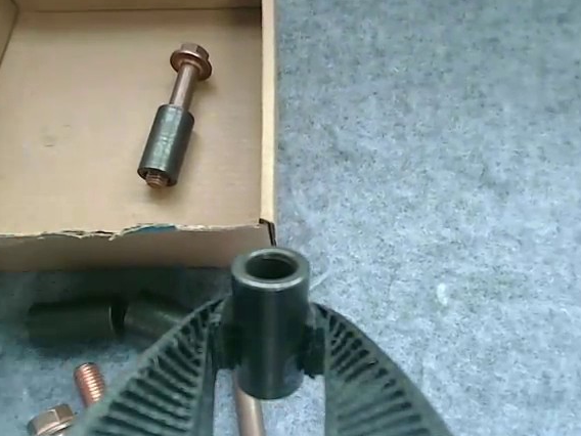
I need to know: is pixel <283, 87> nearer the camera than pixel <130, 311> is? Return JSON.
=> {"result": false}
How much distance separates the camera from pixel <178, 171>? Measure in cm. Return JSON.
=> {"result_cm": 21.1}
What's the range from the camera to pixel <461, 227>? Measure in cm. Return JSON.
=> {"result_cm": 21.0}
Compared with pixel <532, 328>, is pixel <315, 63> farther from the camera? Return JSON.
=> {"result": true}
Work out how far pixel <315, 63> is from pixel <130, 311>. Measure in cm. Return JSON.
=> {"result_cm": 15.4}
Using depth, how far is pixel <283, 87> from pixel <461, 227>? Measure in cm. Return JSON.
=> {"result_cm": 11.3}
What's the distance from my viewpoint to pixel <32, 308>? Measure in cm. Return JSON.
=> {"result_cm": 18.7}
